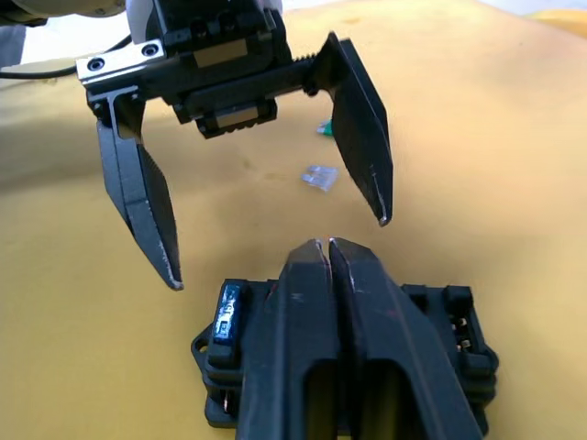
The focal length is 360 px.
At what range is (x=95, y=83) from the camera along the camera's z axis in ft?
0.40

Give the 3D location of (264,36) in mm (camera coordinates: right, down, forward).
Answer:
(-9, -64, 125)

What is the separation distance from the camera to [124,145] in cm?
11.7

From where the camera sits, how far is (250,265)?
0.539ft

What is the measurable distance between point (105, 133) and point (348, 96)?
0.287ft

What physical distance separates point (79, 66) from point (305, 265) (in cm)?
11.1

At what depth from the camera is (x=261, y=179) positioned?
0.20 m

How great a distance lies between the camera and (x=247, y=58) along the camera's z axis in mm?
130

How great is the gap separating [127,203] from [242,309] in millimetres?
49

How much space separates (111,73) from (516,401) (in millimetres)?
179

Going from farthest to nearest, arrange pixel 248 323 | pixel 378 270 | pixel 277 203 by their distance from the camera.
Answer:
pixel 277 203 > pixel 248 323 > pixel 378 270

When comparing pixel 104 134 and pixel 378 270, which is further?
pixel 104 134

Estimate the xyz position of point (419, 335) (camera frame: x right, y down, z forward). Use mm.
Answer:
(23, 21, 63)

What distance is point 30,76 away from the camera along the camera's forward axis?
0.31 meters

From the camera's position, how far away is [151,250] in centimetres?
10.7

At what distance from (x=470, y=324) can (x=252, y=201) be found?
119mm

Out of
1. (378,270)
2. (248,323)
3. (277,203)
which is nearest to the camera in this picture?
(378,270)

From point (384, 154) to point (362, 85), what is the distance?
0.090ft

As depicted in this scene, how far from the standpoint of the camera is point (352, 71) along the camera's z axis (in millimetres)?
132

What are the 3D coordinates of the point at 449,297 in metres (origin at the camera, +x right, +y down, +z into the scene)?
(0.053, 0.026, 0.119)

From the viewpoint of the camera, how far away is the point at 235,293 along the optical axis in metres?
0.12

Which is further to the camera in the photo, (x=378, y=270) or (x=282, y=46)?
(x=282, y=46)
